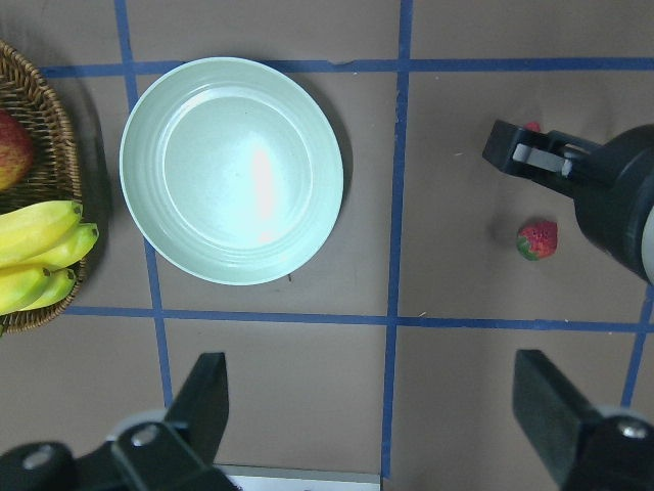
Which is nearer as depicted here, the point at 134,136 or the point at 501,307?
the point at 134,136

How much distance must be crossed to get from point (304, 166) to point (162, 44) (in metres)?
0.156

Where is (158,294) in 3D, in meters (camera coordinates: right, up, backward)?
(-0.177, -0.050, -0.480)

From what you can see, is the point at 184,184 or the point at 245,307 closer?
the point at 184,184

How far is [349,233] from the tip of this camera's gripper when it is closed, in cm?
29.0

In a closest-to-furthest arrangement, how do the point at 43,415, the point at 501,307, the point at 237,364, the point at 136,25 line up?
the point at 136,25
the point at 501,307
the point at 237,364
the point at 43,415

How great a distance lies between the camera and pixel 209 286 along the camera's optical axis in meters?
0.473

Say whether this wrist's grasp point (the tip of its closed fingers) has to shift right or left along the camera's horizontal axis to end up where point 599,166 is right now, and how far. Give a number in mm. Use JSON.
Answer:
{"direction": "right", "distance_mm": 126}

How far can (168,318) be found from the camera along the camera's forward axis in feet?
1.600

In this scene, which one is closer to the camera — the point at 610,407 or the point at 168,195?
the point at 168,195

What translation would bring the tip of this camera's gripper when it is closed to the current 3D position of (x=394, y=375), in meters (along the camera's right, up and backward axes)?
(0.050, -0.096, -0.330)

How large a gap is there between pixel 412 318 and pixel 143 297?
0.270 meters

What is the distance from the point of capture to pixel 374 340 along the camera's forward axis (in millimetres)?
478

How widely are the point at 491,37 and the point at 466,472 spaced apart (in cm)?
43.7

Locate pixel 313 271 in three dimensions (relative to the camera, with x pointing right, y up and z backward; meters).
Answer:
(-0.021, -0.026, -0.459)

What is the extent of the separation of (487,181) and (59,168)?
1.255 feet

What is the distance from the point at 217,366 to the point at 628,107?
40.6 cm

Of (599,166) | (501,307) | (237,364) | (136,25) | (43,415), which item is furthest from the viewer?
(43,415)

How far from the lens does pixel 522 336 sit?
46.5 cm

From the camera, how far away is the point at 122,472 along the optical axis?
0.089m

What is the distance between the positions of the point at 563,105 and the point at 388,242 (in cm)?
18.7

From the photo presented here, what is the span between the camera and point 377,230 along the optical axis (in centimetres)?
44.2

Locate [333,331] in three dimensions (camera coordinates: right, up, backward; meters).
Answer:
(-0.002, -0.088, -0.478)

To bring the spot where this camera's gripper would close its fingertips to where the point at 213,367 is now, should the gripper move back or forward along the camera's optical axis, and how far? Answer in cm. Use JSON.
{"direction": "back", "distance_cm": 2.8}

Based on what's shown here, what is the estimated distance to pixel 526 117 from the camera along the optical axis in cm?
40.1

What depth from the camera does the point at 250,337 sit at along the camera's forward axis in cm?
48.7

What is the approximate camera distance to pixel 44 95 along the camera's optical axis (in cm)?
39.7
